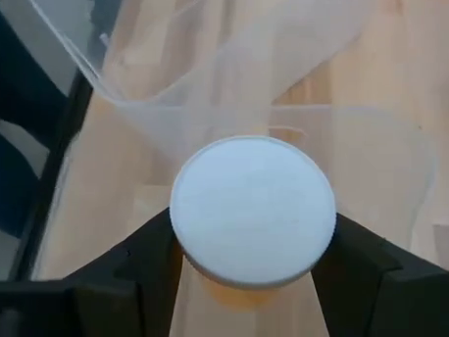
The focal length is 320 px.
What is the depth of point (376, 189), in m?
0.18
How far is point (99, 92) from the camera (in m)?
0.26
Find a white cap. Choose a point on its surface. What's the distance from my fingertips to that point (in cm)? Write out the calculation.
Where the fingertips would meet: at (241, 216), depth ≈ 10.9 cm
White cap: at (253, 209), depth ≈ 8.0 cm
Forward = object depth − fingertip depth = 8.0 − 10.9 = -2.9 cm
Right of the fingertips ≈ 0.0 cm
Down from the fingertips ≈ -0.7 cm
Straight-line distance = √(forward² + right² + down²) = √((-2.9)² + 0.0² + (-0.7)²) = 3.0 cm
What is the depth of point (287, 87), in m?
0.22
